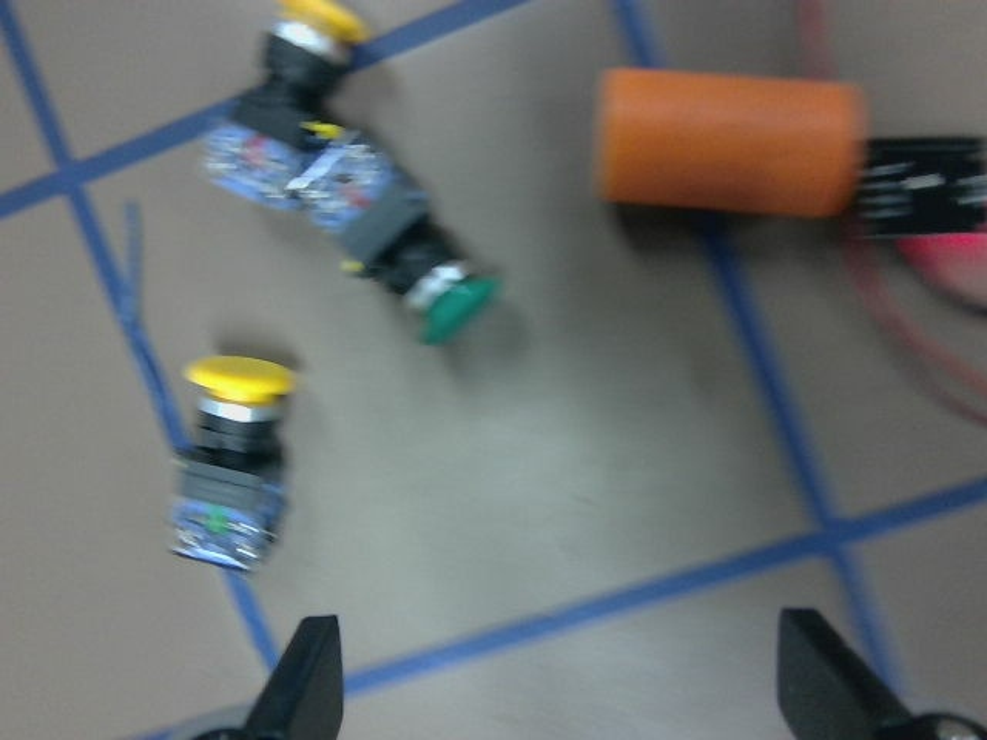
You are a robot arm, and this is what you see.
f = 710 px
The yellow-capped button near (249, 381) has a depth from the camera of 276 millimetres.
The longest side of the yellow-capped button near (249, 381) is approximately 42 millimetres.
